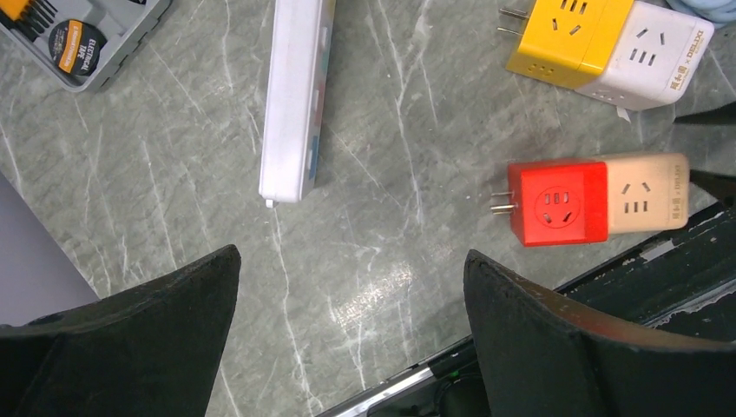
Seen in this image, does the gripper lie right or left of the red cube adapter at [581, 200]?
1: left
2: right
1: left
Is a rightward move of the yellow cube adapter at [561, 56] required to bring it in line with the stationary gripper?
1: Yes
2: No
2: No
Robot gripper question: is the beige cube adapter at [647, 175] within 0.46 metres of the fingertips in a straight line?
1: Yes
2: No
1: Yes
